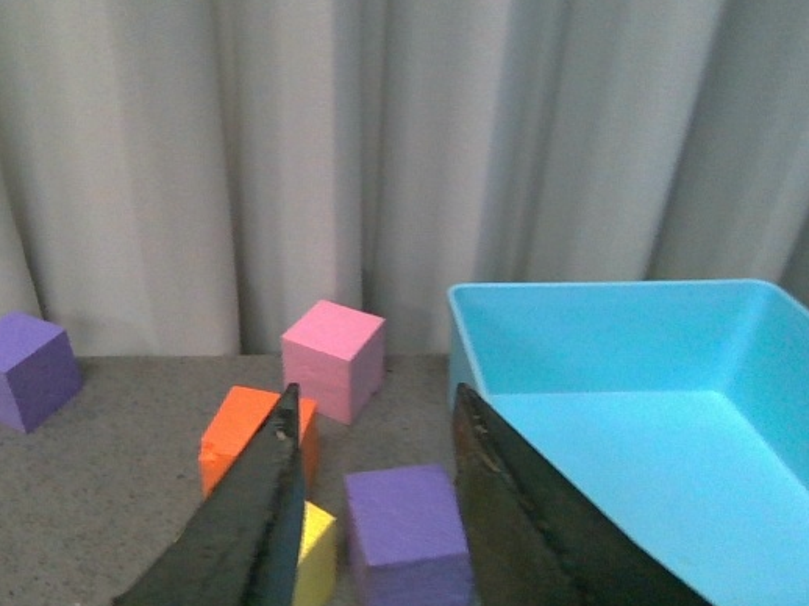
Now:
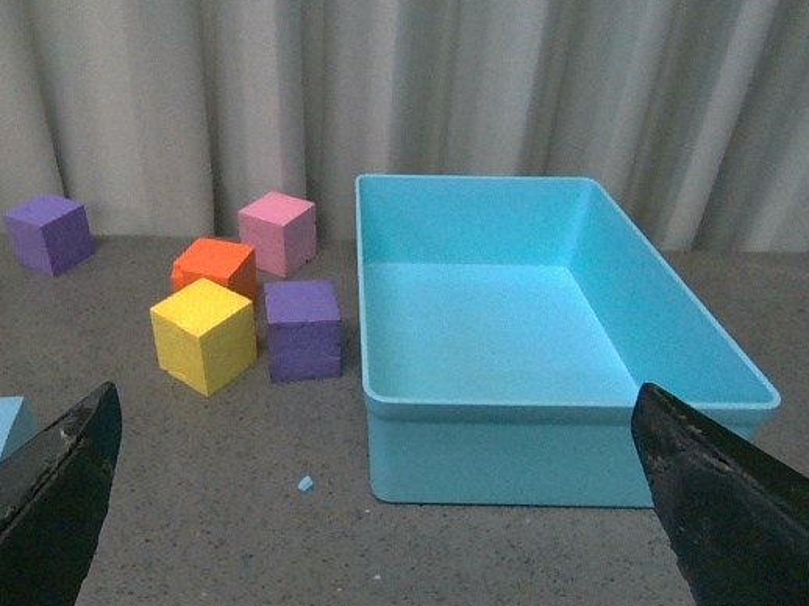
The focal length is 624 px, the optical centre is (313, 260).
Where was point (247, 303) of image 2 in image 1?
[328, 522]
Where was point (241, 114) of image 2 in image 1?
[277, 198]
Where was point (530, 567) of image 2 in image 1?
out of view
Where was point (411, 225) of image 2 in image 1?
[516, 345]
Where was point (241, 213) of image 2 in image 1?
[285, 337]
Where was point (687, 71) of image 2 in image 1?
out of view
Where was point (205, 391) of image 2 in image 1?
out of view
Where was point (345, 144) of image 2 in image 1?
[413, 230]
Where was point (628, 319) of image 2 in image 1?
out of view
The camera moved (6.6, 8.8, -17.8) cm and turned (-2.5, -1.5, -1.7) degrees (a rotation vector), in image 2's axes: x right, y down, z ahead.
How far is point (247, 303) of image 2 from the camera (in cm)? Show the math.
Match in image 1: (328, 522)
Lens distortion: small
Without the rotation = (328, 522) rotated by (2.5, 1.5, 1.7) degrees = (337, 491)
Shift in y = 491 - 303 = 188 px
Pixels from centre = 491 - 260 = 231 px
Depth = (focal length * move down - pixels from centre * move ahead) / shift = (624 * 8.8 - 231 * (-17.8)) / 188 = (5491.2 - (-4111.8)) / 188 = 9603 / 188 = 51.1 cm
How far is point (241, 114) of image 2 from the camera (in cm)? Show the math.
Match in image 1: (277, 198)
Lens distortion: small
Without the rotation = (277, 198) rotated by (2.5, 1.5, 1.7) degrees = (295, 170)
Shift in y = 170 - 114 = 56 px
Pixels from centre = 170 - 260 = -90 px
Depth = (focal length * move down - pixels from centre * move ahead) / shift = (624 * 8.8 - (-90) * (-17.8)) / 56 = (5491.2 - 1602) / 56 = 3889.2 / 56 = 69.5 cm
